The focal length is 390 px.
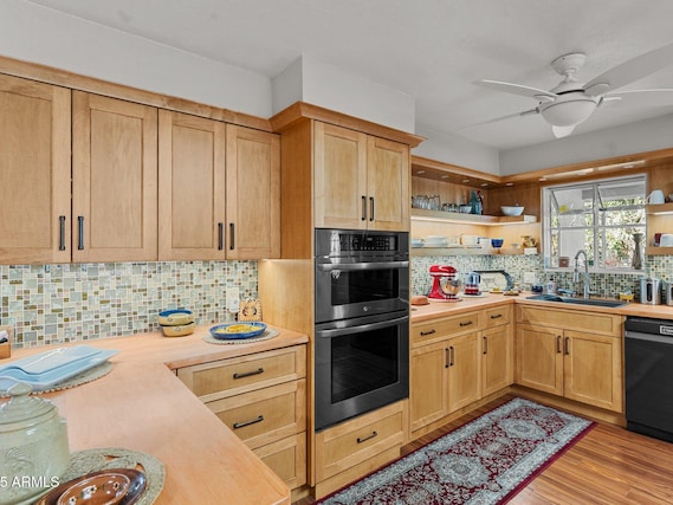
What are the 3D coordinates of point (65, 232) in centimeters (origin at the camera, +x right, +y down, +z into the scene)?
(-129, -10, 193)

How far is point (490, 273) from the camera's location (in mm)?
4357

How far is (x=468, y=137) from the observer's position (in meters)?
3.95

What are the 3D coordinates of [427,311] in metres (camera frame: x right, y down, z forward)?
(0.72, 0.46, 3.05)

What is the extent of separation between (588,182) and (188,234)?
385 centimetres

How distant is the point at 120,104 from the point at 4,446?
1.81m

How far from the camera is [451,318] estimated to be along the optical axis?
3110mm

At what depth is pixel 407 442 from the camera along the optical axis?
9.08 ft

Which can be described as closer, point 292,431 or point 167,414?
point 167,414

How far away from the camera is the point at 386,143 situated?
268 cm

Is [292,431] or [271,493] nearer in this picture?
[271,493]

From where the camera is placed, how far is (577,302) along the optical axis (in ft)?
11.8

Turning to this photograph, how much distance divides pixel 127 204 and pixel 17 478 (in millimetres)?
1589

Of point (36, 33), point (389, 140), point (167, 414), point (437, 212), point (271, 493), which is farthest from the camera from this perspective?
point (437, 212)

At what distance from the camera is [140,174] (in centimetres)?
214

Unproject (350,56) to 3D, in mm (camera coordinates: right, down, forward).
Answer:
(87, -1170, 2333)

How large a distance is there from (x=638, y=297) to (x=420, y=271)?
1.98 meters

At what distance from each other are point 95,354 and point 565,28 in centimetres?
276

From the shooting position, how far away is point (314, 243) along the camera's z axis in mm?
2306

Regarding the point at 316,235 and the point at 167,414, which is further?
the point at 316,235

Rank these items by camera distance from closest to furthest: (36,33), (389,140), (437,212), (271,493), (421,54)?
(271,493) < (36,33) < (421,54) < (389,140) < (437,212)

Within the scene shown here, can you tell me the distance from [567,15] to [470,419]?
291 cm

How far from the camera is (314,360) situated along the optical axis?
2294 millimetres
